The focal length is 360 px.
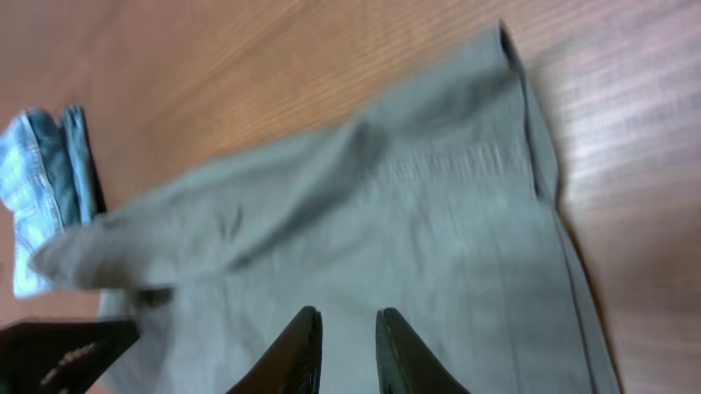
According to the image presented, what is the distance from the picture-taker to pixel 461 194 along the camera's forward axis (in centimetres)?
18.5

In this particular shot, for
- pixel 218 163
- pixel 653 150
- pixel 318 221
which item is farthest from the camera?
pixel 218 163

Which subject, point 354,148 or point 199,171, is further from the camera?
point 199,171

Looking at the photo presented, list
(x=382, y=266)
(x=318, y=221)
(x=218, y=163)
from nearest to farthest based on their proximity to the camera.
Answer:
1. (x=382, y=266)
2. (x=318, y=221)
3. (x=218, y=163)

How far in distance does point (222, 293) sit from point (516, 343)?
0.239m

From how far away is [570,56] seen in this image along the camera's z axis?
0.508ft

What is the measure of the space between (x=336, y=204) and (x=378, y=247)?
40 millimetres

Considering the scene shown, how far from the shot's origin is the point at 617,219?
14.6 cm

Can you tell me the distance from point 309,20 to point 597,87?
18.0cm

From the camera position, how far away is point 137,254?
35.8 cm

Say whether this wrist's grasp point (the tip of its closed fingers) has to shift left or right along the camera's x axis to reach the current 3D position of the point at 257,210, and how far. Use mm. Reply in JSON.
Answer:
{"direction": "left", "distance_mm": 69}

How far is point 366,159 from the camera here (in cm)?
21.7

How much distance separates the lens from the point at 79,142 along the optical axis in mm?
488

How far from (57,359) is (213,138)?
205 millimetres

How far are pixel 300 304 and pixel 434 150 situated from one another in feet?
0.479

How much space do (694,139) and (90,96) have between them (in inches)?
24.19

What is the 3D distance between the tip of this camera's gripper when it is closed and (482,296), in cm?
11.1

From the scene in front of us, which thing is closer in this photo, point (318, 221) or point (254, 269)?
point (318, 221)

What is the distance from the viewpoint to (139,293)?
15.53 inches

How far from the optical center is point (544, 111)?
6.35 inches

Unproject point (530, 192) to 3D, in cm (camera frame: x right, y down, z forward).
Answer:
(8.6, -0.2, 16.5)

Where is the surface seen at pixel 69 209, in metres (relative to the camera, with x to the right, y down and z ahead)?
(-0.366, 0.019, 0.464)

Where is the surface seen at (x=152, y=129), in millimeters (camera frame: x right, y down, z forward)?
(-210, -71, 381)

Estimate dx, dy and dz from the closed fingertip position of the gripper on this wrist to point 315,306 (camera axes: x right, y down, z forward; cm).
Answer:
(-2.2, 4.3, 15.3)

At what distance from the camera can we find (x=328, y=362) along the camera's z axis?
243 millimetres

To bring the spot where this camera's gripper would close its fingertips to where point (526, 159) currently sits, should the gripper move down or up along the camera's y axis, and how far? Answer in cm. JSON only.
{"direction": "up", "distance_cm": 5.2}

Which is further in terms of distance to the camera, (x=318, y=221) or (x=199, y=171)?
(x=199, y=171)
